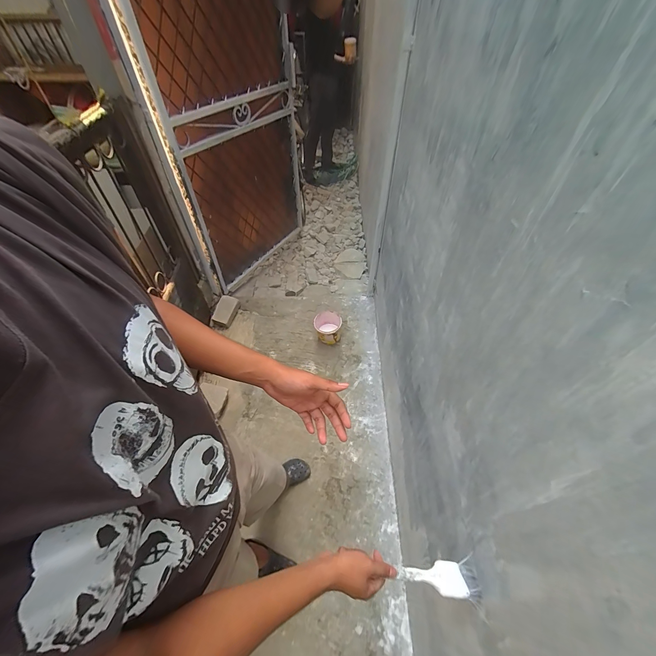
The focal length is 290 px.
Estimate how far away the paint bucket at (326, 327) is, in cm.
176.6
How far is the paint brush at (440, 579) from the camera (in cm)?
54.2
